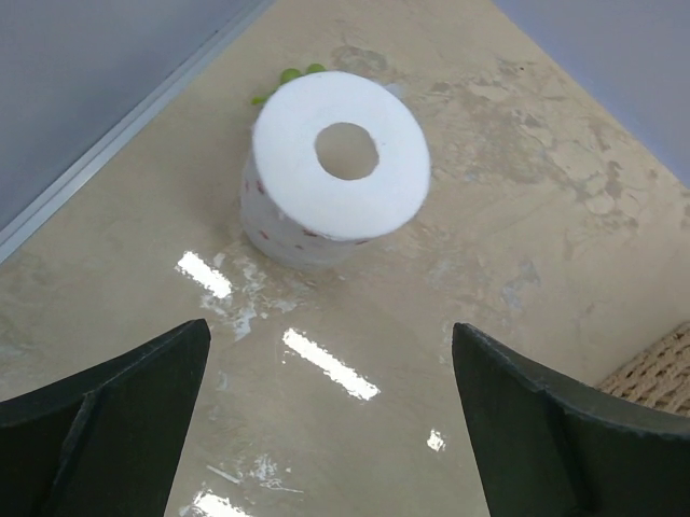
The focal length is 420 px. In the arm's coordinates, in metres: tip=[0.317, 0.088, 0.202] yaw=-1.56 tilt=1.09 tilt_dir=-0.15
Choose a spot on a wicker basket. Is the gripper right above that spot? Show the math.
Wicker basket: at (654, 379)
Spot straight below the gripper: (263, 345)
Error right in the image ≈ 0.351 m
Error up in the image ≈ -0.029 m
Image right, in the arm's axes = (cos(yaw), sin(yaw)) = (cos(-1.56), sin(-1.56)) = (0.011, -1.000)
Image up, in the arm's axes = (-sin(yaw), cos(yaw)) = (1.000, 0.011)
Move = error right × image right + error up × image up = 0.351 × (0.011, -1.000) + (-0.029) × (1.000, 0.011) = (-0.025, -0.351) m
Goal = tip + move = (0.317, 0.088) + (-0.025, -0.351) = (0.292, -0.263) m
Distance to move = √((-0.025)² + (-0.351)²) = 0.352 m
Lined up (within 0.02 m)? 0.352 ≥ 0.02, so no
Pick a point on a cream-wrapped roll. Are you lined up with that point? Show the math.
Cream-wrapped roll: at (339, 167)
Spot straight below the gripper: (263, 345)
Error right in the image ≈ 0.026 m
Error up in the image ≈ 0.102 m
Image right, in the arm's axes = (cos(yaw), sin(yaw)) = (cos(-1.56), sin(-1.56)) = (0.011, -1.000)
Image up, in the arm's axes = (-sin(yaw), cos(yaw)) = (1.000, 0.011)
Move = error right × image right + error up × image up = 0.026 × (0.011, -1.000) + 0.102 × (1.000, 0.011) = (0.102, -0.025) m
Goal = tip + move = (0.317, 0.088) + (0.102, -0.025) = (0.419, 0.063) m
Distance to move = √(0.102² + (-0.025)²) = 0.105 m
Lined up (within 0.02 m)? 0.105 ≥ 0.02, so no
